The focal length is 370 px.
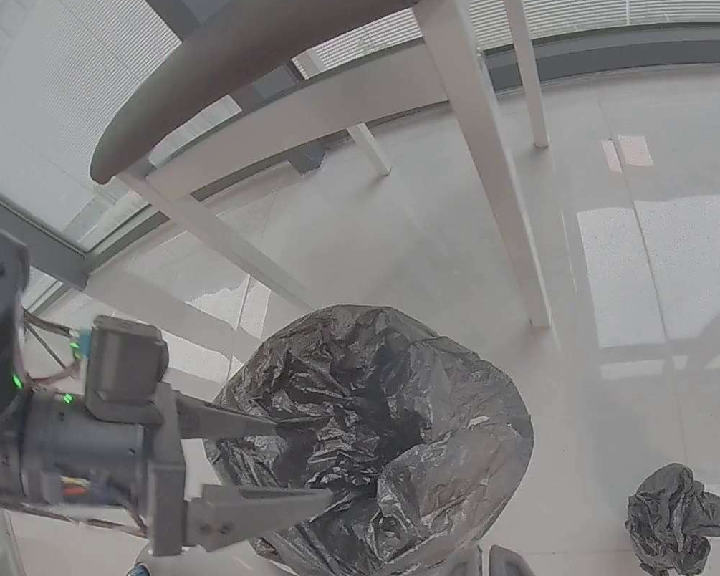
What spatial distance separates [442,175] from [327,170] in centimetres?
33.0

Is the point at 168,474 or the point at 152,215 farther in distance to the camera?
the point at 152,215

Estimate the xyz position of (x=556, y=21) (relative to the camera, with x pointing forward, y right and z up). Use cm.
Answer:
(63.6, 35.8, 58.3)

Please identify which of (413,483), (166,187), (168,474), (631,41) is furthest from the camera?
(631,41)

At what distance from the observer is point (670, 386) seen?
31.9cm

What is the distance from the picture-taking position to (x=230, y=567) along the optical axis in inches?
11.02

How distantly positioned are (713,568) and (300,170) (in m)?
1.09

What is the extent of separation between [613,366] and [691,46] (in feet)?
2.33

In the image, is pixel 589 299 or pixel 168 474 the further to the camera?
pixel 589 299

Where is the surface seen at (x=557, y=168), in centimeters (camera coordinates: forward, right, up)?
(56.8, 32.1, 21.8)

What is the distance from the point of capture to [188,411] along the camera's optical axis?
0.24 metres

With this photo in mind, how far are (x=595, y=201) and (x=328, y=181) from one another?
592 millimetres

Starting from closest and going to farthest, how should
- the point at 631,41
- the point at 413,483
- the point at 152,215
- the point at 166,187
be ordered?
the point at 413,483
the point at 166,187
the point at 631,41
the point at 152,215

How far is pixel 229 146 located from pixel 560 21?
0.74 meters

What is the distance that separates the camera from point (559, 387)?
1.303 feet

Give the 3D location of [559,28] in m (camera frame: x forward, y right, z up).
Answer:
(0.645, 0.370, 0.575)

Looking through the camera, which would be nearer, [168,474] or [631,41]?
[168,474]

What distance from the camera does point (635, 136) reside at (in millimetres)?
516

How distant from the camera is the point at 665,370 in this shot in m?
0.33

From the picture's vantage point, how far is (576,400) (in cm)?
38.0

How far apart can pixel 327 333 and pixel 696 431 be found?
16.15 inches

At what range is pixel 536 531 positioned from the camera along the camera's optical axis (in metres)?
0.34

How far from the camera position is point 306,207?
883 millimetres
